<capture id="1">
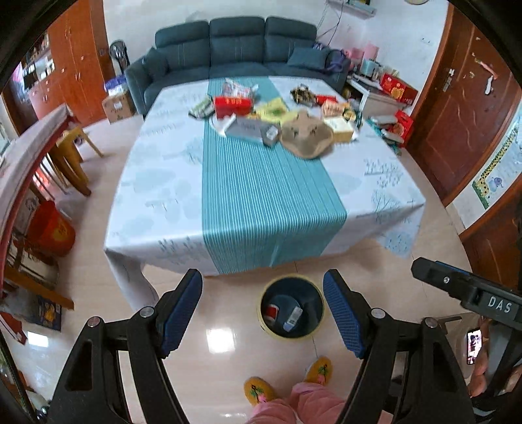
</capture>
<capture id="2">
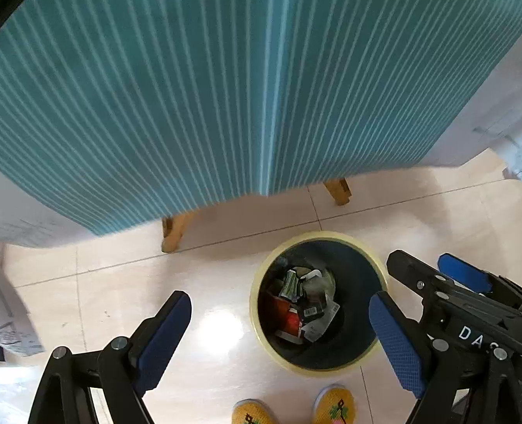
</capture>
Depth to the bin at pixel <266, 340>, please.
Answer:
307mm
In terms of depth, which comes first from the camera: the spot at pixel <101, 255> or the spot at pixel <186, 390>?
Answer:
the spot at pixel <186, 390>
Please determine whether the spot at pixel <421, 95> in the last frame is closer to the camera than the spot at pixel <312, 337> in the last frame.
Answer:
yes
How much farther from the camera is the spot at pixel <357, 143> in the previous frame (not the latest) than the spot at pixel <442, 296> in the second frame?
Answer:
337mm
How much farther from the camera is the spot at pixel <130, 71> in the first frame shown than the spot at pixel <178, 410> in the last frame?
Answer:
613mm
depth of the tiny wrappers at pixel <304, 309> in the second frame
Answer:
462mm
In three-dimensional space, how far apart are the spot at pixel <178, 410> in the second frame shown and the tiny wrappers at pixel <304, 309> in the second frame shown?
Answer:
436mm
